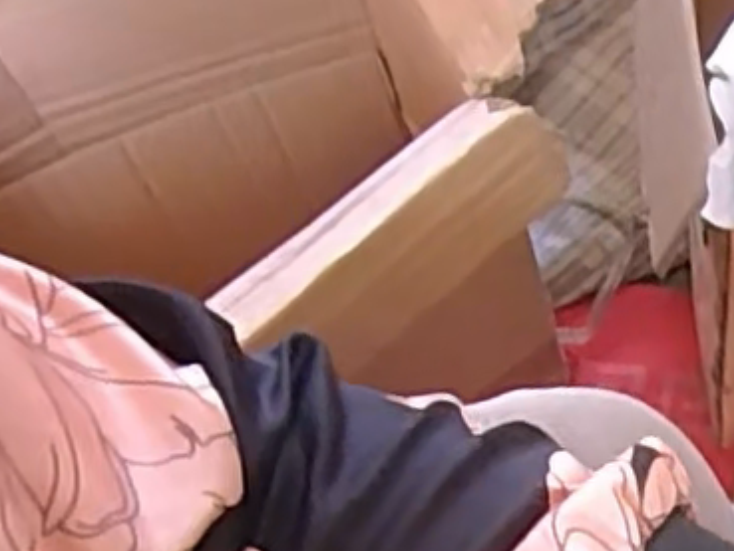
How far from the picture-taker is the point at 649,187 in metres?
0.688

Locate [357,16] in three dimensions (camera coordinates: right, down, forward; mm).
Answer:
(-6, -180, 824)

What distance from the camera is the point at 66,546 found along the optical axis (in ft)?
0.888

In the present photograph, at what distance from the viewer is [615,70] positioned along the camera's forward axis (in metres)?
1.044

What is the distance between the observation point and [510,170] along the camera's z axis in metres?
0.549

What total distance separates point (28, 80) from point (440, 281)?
0.375 metres

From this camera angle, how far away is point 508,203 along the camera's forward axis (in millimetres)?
561

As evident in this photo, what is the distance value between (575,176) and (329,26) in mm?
301

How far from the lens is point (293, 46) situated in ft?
2.749

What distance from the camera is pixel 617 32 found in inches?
41.39

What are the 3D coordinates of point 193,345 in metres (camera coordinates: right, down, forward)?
(-0.042, 0.017, 0.327)

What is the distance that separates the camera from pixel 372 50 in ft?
2.790

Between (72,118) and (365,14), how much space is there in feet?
0.675

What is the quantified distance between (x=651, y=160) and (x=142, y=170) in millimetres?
386

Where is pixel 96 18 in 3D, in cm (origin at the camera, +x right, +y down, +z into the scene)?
(-16.5, -16.4, 78.8)

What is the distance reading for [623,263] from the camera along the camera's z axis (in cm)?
95.2
